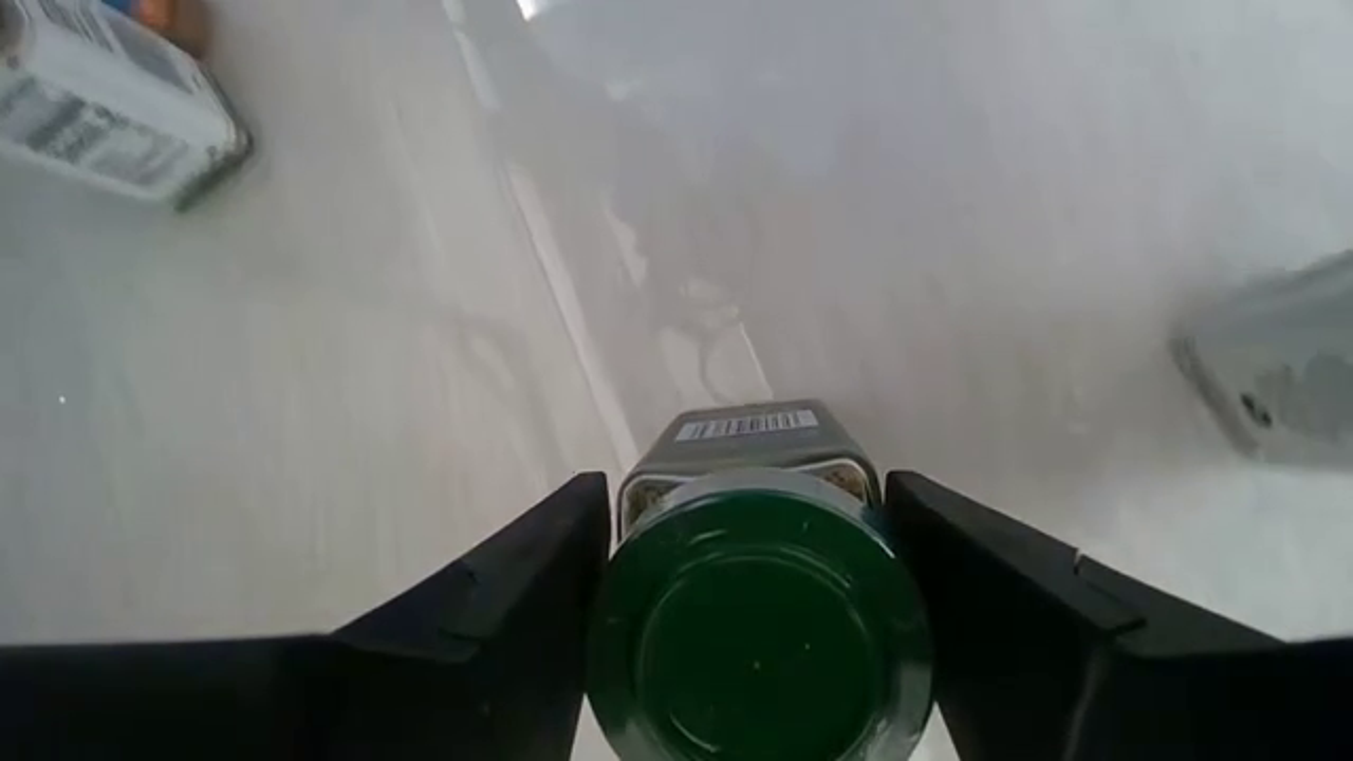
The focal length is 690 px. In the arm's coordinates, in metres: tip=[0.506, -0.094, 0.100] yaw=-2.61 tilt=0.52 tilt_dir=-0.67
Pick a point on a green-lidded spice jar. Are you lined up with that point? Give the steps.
Green-lidded spice jar: at (757, 643)
Spot straight below the gripper: (755, 498)
Gap right in the image ≈ 0.003 m
Gap up in the image ≈ -0.017 m
Image right, in the arm's axes = (cos(yaw), sin(yaw)) = (cos(-2.61), sin(-2.61)) = (-0.862, -0.507)
Image up, in the arm's axes = (-sin(yaw), cos(yaw)) = (0.507, -0.862)
Move = gap right * image right + gap up * image up = 0.003 * (-0.862, -0.507) + (-0.017) * (0.507, -0.862) = (-0.011, 0.013) m
Target = tip + move = (0.506, -0.094) + (-0.011, 0.013) = (0.495, -0.081) m
Distance to move = sqrt((-0.011)^2 + 0.013^2) = 0.017 m
Lined up (within 0.02 m)? 0.017 < 0.02, so yes
